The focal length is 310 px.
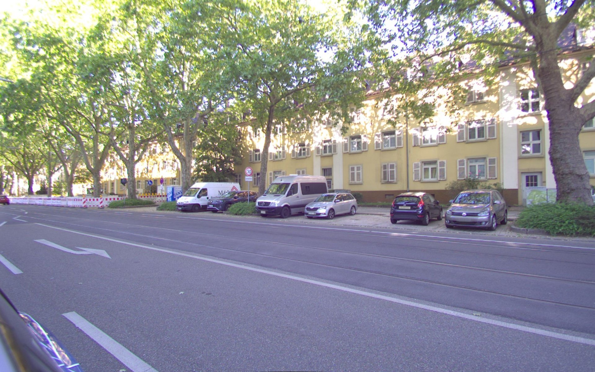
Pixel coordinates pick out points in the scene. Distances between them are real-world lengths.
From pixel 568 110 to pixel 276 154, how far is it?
2846 cm

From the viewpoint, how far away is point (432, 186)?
25.8 m

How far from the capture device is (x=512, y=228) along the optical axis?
12.5 meters

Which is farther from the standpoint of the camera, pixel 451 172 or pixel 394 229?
pixel 451 172

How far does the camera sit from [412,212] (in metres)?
13.9

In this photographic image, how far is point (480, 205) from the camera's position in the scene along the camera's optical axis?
12203 millimetres

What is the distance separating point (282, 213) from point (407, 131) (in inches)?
598

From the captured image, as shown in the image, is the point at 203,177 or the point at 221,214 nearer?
the point at 221,214

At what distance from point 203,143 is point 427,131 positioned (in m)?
26.4

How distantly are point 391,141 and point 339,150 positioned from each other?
519 centimetres

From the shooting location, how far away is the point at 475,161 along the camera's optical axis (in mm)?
24120

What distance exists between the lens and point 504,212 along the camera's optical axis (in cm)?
1357

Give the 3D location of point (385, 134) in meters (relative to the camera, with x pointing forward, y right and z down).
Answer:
(28.75, 8.57, -4.61)

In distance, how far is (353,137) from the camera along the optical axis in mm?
30606

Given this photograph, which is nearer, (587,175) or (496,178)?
(587,175)

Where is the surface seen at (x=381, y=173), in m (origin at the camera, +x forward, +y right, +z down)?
(28.58, 8.14, -1.05)

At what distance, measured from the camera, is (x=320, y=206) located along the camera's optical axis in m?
17.5

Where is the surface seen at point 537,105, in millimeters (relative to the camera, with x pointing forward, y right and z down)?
(23847, 18896, -5953)

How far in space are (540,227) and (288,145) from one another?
2687cm

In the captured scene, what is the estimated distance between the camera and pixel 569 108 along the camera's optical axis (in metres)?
11.7

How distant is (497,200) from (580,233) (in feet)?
8.97

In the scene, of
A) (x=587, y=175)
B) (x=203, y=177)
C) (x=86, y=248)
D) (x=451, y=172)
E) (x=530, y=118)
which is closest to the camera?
(x=86, y=248)

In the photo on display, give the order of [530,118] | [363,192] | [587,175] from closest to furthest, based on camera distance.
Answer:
[587,175] → [530,118] → [363,192]
